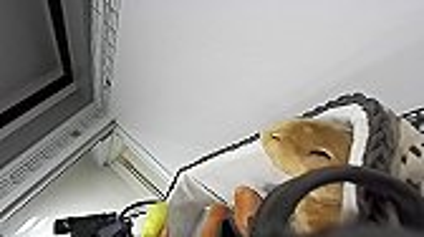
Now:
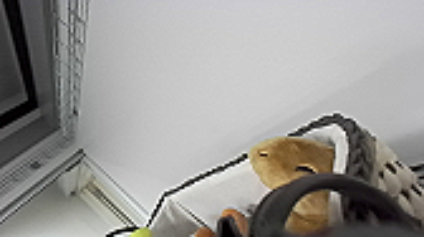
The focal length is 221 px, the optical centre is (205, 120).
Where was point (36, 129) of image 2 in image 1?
[73, 101]
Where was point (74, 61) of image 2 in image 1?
[109, 31]
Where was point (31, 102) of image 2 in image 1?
[67, 77]
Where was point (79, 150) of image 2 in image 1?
[112, 120]
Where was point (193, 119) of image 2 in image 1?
[222, 78]
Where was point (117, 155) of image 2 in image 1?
[147, 122]
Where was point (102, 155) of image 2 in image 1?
[133, 124]
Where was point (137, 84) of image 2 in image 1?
[169, 48]
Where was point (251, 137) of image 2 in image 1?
[278, 91]
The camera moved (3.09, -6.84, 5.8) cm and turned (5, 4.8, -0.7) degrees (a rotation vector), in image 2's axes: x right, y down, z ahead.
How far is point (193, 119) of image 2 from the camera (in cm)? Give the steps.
Match in image 1: (222, 78)
Lens distortion: small
With the camera's turn undone = (222, 78) rotated by (-5, -4.8, 0.7) degrees = (204, 98)
Disparity in y = 98 - 119 = -21 px
Pixels from centre = 98 - 120 = -22 px
Depth = (focal length * move down - pixels from centre * move ahead) / disparity = (221 * (-6.84) - (-22) * 5.8) / (-21) = (-1511.64 - (-127.6)) / (-21) = -1384.04 / (-21) = 65.9 cm
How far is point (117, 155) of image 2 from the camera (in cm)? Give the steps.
Match in image 1: (147, 122)
Lens distortion: small
With the camera's turn undone = (147, 122) rotated by (-5, -4.8, 0.7) degrees = (126, 141)
Disparity in y = 141 - 155 = -14 px
Pixels from centre = 141 - 120 = 21 px
Depth = (focal length * move down - pixels from centre * move ahead) / disparity = (221 * (-6.84) - 21 * 5.8) / (-14) = (-1511.64 - 121.8) / (-14) = -1633.44 / (-14) = 116.7 cm
